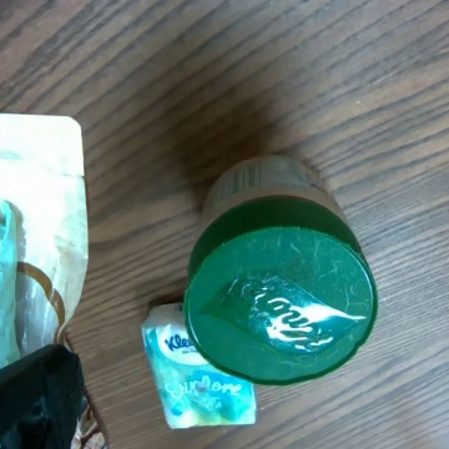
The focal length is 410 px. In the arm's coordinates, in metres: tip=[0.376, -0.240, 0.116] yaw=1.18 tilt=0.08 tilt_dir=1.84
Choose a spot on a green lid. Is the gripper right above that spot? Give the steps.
Green lid: at (280, 297)
Spot straight below the gripper: (261, 283)
Error right in the image: about 0.006 m
Error up in the image: about -0.005 m
Image right, in the arm's axes = (cos(yaw), sin(yaw)) = (cos(1.18), sin(1.18)) = (0.381, 0.925)
Image up, in the arm's axes = (-sin(yaw), cos(yaw)) = (-0.925, 0.381)
Move = error right * image right + error up * image up = 0.006 * (0.381, 0.925) + (-0.005) * (-0.925, 0.381) = (0.007, 0.004) m
New position = tip + move = (0.376, -0.240) + (0.007, 0.004) = (0.383, -0.236) m
Length of the move = sqrt(0.007^2 + 0.004^2) = 0.008 m
Lined up (within 0.02 m)? 0.008 < 0.02, so yes
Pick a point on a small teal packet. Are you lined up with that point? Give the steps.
Small teal packet: at (208, 398)
Spot straight below the gripper: (261, 283)
Error right in the image: about -0.028 m
Error up in the image: about -0.111 m
Image right, in the arm's axes = (cos(yaw), sin(yaw)) = (cos(1.18), sin(1.18)) = (0.381, 0.925)
Image up, in the arm's axes = (-sin(yaw), cos(yaw)) = (-0.925, 0.381)
Move = error right * image right + error up * image up = -0.028 * (0.381, 0.925) + (-0.111) * (-0.925, 0.381) = (0.092, -0.068) m
New position = tip + move = (0.376, -0.240) + (0.092, -0.068) = (0.468, -0.308) m
Length of the move = sqrt(0.092^2 + (-0.068)^2) = 0.114 m
Lined up (within 0.02 m)? 0.114 >= 0.02, so no
